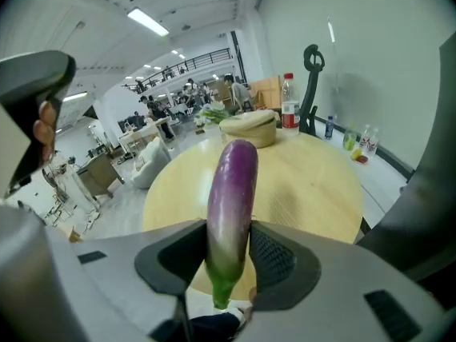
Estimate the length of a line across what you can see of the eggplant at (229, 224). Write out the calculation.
True size ≈ 3.6 cm
Edges: (207, 221), (249, 227)
Size in pixels = √((249 − 207)² + (227 − 221)²) = 42 px
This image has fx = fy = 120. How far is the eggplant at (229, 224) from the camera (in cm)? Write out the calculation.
Depth = focal length × true size / size in pixels = 120 × 3.6 / 42 = 10.3 cm
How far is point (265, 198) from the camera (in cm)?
22.8
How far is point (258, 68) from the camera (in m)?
2.272
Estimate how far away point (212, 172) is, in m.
0.339
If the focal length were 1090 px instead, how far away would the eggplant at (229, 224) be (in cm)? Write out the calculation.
Depth = focal length × true size / size in pixels = 1090 × 3.6 / 42 = 93.4 cm
